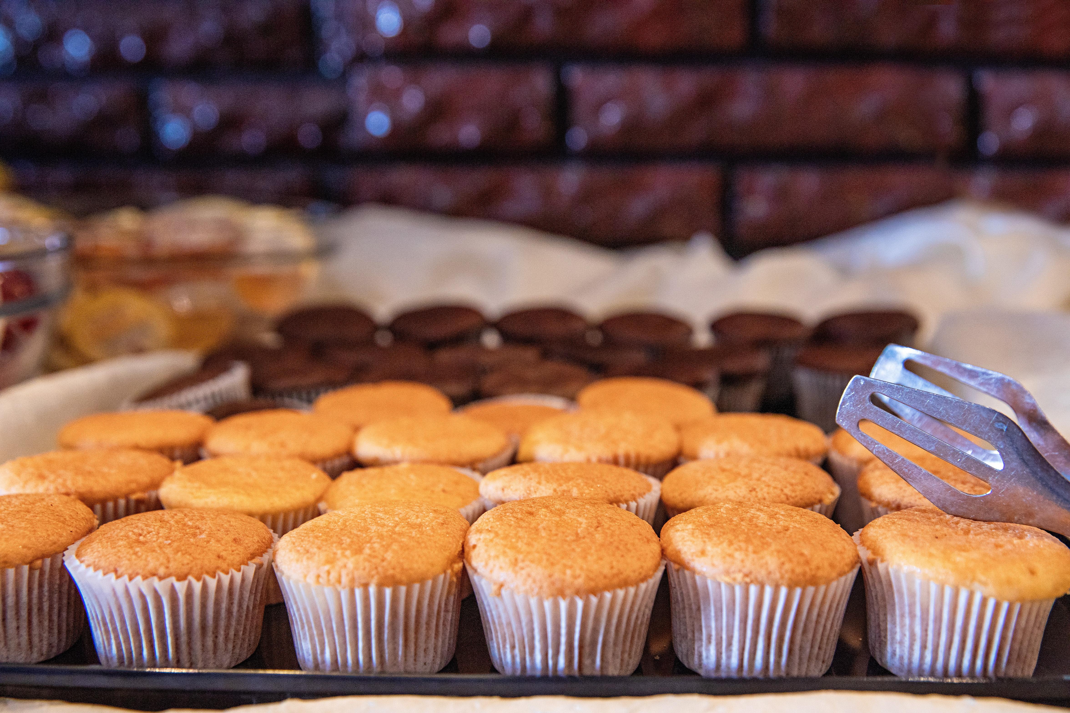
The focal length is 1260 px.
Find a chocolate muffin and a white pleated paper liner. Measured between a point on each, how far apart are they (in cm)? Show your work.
Chocolate muffin: at (536, 380), depth ≈ 60.9 cm
White pleated paper liner: at (175, 616), depth ≈ 41.9 cm
Difference in the image plane ≈ 14.1 cm
Depth difference = 60.9 - 41.9 = 19.0 cm
Distance = √(difference in the image plane² + depth difference²) = √(14.1² + 19.0²) = 23.7 cm
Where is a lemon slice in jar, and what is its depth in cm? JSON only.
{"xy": [117, 323], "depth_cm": 63.2}
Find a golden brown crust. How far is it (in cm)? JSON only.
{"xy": [175, 544], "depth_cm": 42.7}
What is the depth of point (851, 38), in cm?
85.3
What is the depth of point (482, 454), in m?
0.510
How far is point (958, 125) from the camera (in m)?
0.872
